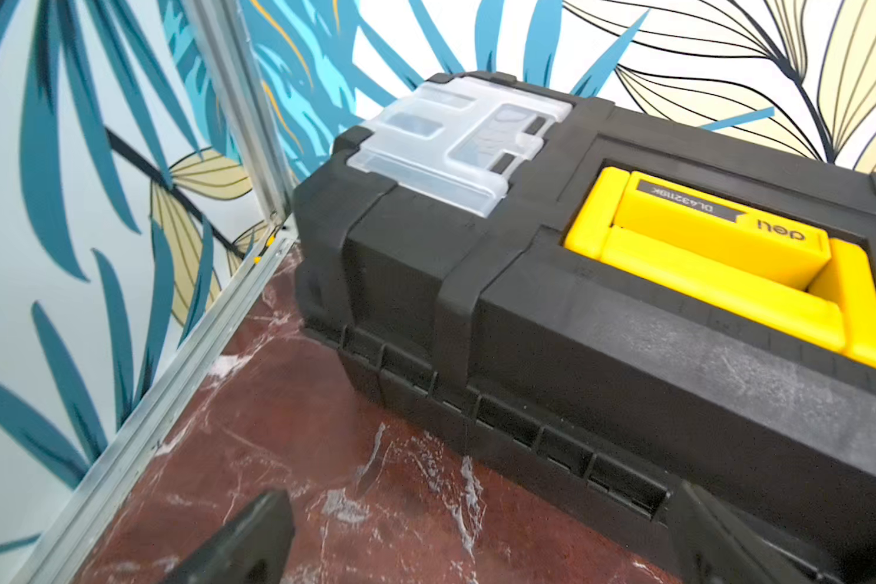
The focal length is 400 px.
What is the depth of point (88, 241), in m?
0.29
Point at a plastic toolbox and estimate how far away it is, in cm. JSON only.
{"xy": [615, 370], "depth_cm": 15.1}
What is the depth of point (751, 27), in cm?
33.4
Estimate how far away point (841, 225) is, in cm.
18.8
